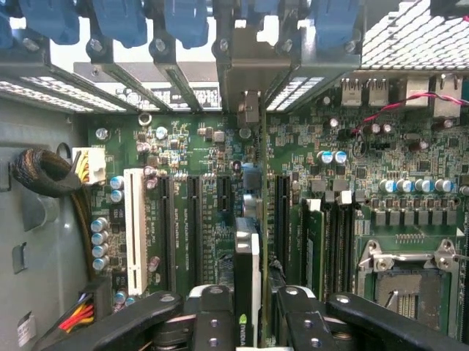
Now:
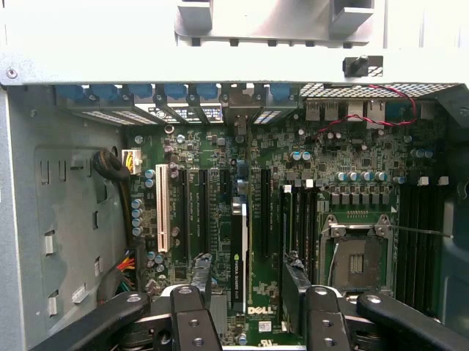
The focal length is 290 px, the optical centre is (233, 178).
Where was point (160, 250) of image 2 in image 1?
[131, 291]
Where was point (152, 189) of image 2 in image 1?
[121, 203]
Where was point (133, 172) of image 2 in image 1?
[90, 180]
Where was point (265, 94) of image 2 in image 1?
[300, 41]
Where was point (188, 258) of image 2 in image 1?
hidden
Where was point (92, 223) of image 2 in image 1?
[14, 263]
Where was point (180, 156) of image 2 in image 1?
[161, 157]
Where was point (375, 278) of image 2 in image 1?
[434, 326]
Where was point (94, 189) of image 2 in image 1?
[18, 209]
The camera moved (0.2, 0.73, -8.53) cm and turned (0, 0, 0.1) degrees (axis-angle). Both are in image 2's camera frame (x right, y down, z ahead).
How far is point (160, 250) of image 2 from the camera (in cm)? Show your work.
Same point in image 1: (131, 291)
Lens distortion: small
With the camera's turn undone = (131, 291) rotated by (0, 0, -0.1) degrees = (131, 291)
Disparity in y = 291 - 250 = 41 px
Pixels from centre = 291 - 178 = 113 px
Depth = (focal length * move down - pixels from centre * move ahead) / disparity = (290 * 0.73 - 113 * (-8.53)) / 41 = (211.7 - (-963.89)) / 41 = 1175.59 / 41 = 28.7 cm
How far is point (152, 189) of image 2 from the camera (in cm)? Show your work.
Same point in image 1: (121, 203)
Lens distortion: small
With the camera's turn undone = (121, 203) rotated by (0, 0, -0.1) degrees = (121, 203)
Disparity in x = 121 - 152 = -31 px
Pixels from centre = 121 - 233 = -112 px
Depth = (focal length * move right - pixels from centre * move ahead) / disparity = (290 * 0.2 - (-112) * (-8.53)) / (-31) = (58 - 955.36) / (-31) = -897.36 / (-31) = 28.9 cm
